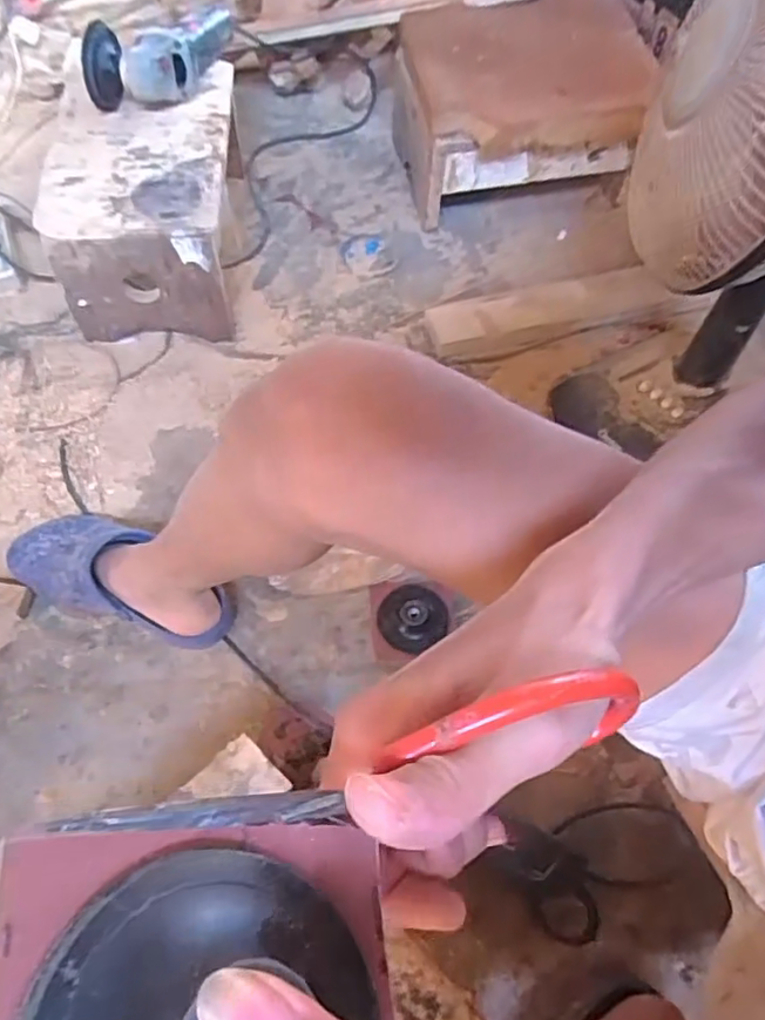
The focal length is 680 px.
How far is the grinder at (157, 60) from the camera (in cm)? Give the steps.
Edge pixels: (80, 51), (233, 36)
True size ≈ 21.2 cm
Apparent size = √((233 − 80)² + (51 − 36)²) = 154 px
Distance from the camera = focal length × true size / apparent size = 680 × 21.2 / 154 = 93.6 cm
